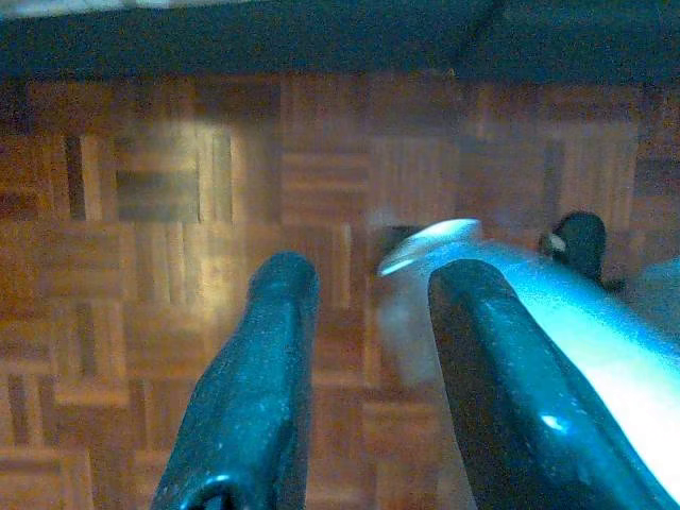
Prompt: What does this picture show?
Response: Two dark, glossy gripper fingers reach over a brown wooden parquet floor, with a blurry bright white and blue shape on the right and a dark surface along the top.

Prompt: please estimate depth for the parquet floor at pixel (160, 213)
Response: 25.0 inches

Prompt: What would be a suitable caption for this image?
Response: An open gripper above a wooden parquet floor beside a bright, blurry shape.

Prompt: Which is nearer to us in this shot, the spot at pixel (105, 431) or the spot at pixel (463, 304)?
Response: the spot at pixel (463, 304)

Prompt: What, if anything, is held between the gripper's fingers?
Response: The gripper doesn't appear to be holding anything.

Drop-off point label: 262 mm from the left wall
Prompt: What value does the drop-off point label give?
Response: 262 mm

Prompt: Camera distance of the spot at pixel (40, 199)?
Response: 25.2 inches

